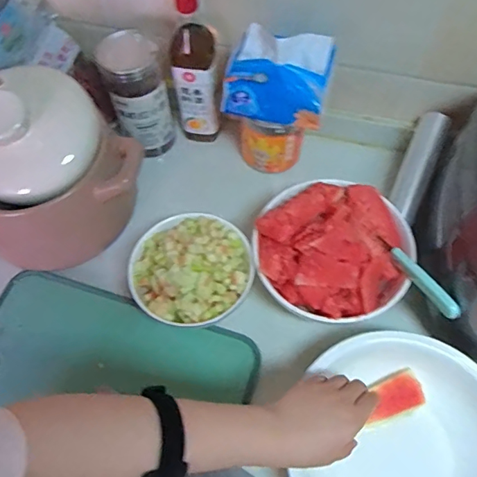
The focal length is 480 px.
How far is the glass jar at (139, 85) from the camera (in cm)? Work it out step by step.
Endpoints: (117, 30), (159, 155)
True size ≈ 19.5 cm
Apparent size = √((159 − 117)² + (155 − 30)²) = 132 px
Depth = focal length × true size ÷ apparent size = 480 × 19.5 ÷ 132 = 70.9 cm
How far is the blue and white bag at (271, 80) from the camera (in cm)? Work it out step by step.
Endpoints: (226, 66), (327, 85)
True size ≈ 13.2 cm
Apparent size = √((327 − 226)² + (85 − 66)²) = 103 px
Depth = focal length × true size ÷ apparent size = 480 × 13.2 ÷ 103 = 61.5 cm
